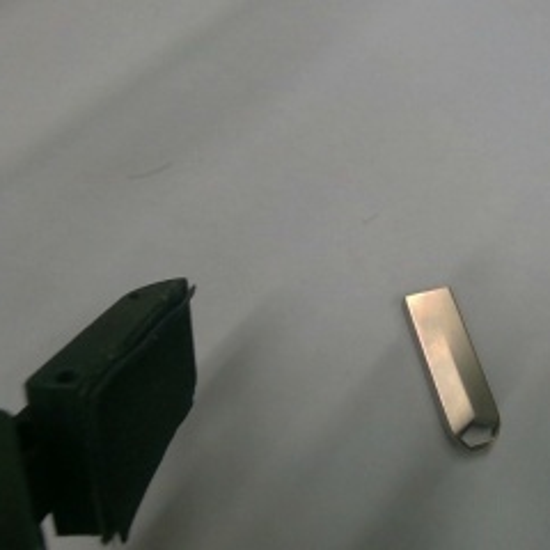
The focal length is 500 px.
the thin metal strip at (459, 383) width (real): 1.2 cm.
the thin metal strip at (459, 383) depth from viewpoint: 11.6 cm.
